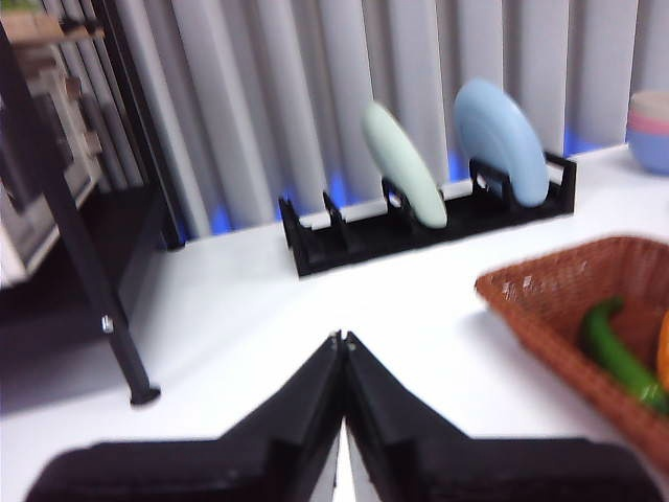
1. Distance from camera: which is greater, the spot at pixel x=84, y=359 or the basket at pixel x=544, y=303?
The spot at pixel x=84, y=359
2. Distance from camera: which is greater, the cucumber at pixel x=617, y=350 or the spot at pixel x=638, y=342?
The spot at pixel x=638, y=342
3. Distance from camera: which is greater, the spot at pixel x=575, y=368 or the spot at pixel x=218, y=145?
The spot at pixel x=218, y=145
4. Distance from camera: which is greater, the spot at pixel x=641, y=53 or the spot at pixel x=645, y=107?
The spot at pixel x=641, y=53
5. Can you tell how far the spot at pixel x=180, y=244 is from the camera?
78.6 cm
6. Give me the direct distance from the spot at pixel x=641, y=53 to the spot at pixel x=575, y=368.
82.5 cm
